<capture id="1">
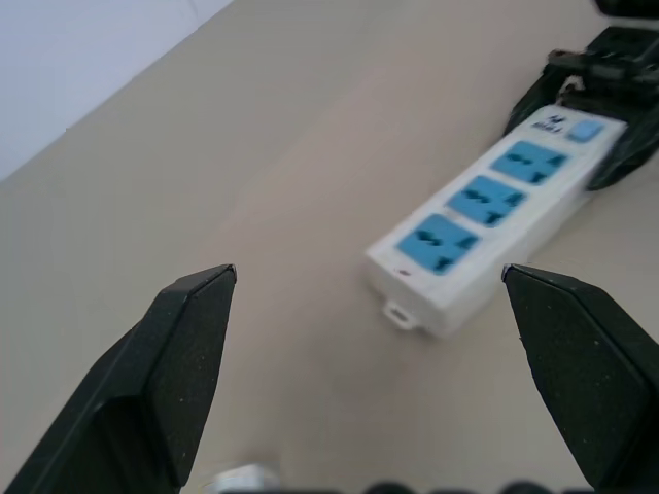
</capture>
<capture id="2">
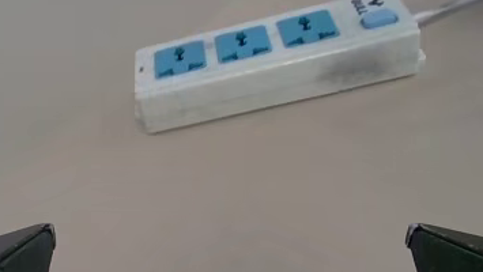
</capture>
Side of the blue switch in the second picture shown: right.
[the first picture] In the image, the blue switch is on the right.
